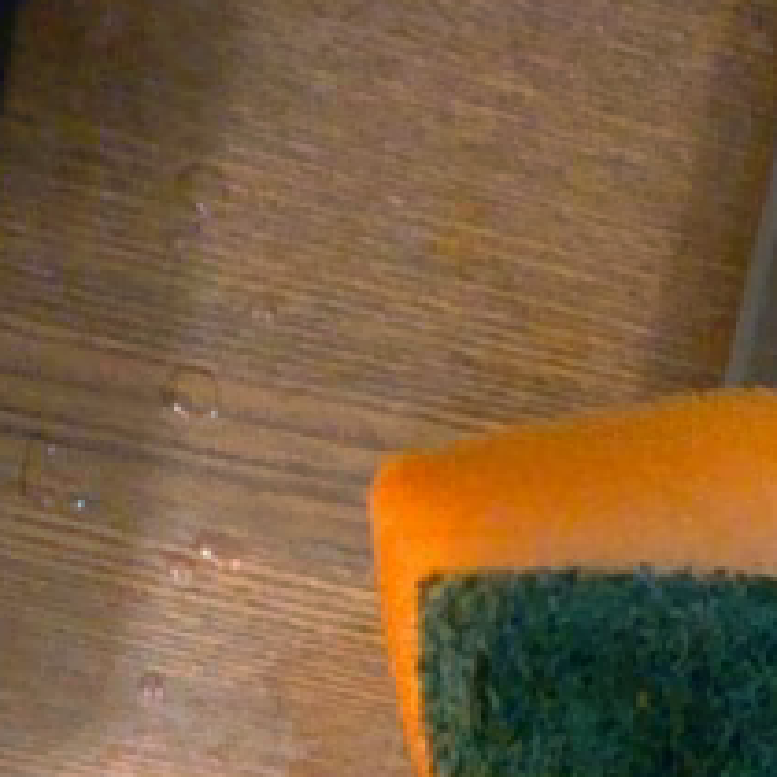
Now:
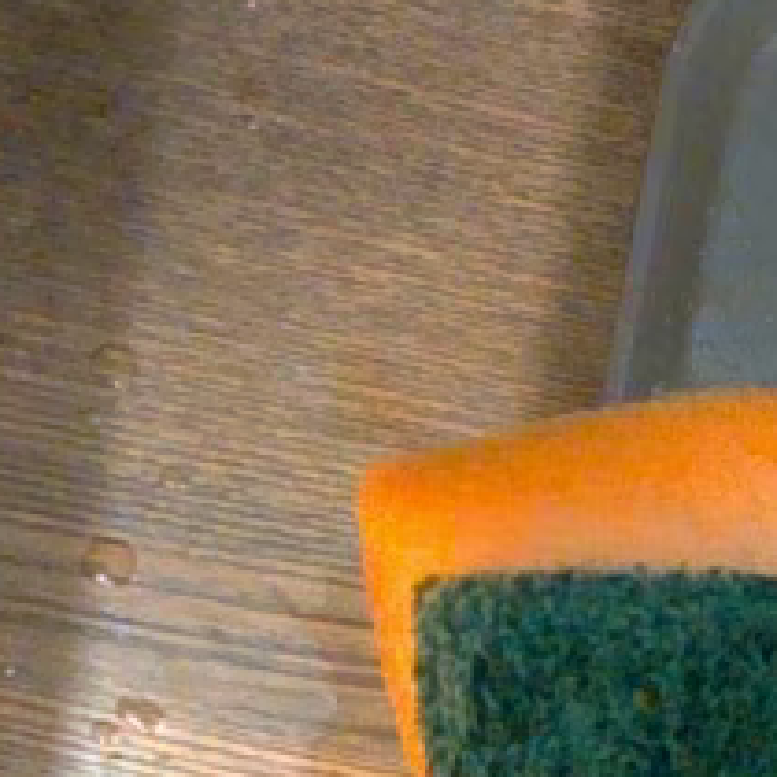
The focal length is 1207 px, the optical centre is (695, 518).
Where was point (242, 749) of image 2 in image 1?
[322, 584]
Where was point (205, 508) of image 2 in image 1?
[293, 339]
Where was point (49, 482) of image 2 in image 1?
[130, 307]
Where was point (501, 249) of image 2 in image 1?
[601, 92]
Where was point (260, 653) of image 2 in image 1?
[344, 487]
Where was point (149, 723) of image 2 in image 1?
[226, 557]
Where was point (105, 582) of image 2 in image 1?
[184, 413]
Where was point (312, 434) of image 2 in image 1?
[406, 269]
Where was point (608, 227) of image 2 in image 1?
[706, 77]
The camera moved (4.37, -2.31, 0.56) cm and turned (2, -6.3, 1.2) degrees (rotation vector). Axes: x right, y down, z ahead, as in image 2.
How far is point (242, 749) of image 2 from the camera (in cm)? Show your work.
Same point in image 1: (322, 584)
Lens distortion: small
Without the rotation = (322, 584) rotated by (-2, 6.3, -1.2) degrees = (464, 630)
Shift in x = 464 - 242 = 222 px
Pixels from centre = 464 - 695 = -231 px
Depth = (focal length · move right - pixels from centre · move ahead) / shift = (1207 · 4.37 - (-231) · 0.56) / 222 = (5274.59 - (-129.36)) / 222 = 5403.95 / 222 = 24.3 cm
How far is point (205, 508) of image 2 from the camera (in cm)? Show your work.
Same point in image 1: (293, 339)
Lens distortion: small
Without the rotation = (293, 339) rotated by (-2, 6.3, -1.2) degrees = (434, 393)
Shift in x = 434 - 205 = 229 px
Pixels from centre = 434 - 695 = -261 px
Depth = (focal length · move right - pixels from centre · move ahead) / shift = (1207 · 4.37 - (-261) · 0.56) / 229 = (5274.59 - (-146.16)) / 229 = 5420.75 / 229 = 23.7 cm
